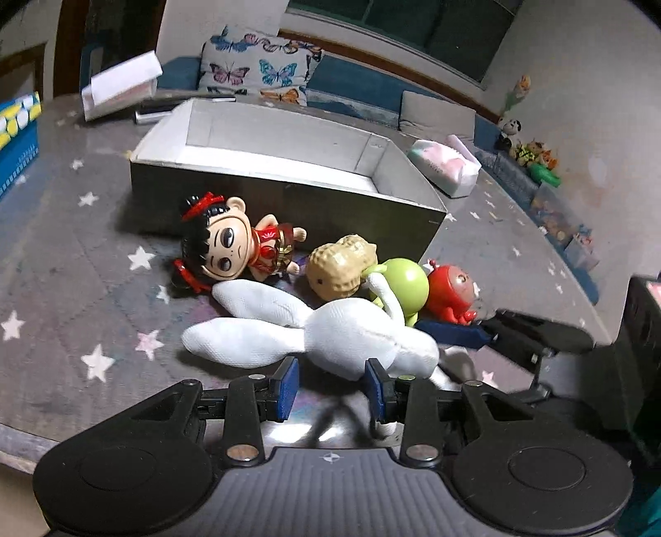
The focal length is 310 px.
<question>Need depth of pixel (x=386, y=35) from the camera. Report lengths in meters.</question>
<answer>2.0 m</answer>
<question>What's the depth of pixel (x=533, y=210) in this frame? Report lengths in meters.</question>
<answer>1.7 m</answer>
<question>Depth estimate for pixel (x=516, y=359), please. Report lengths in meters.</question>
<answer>0.2 m</answer>
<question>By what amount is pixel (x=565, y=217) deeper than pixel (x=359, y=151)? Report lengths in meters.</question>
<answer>1.1 m</answer>
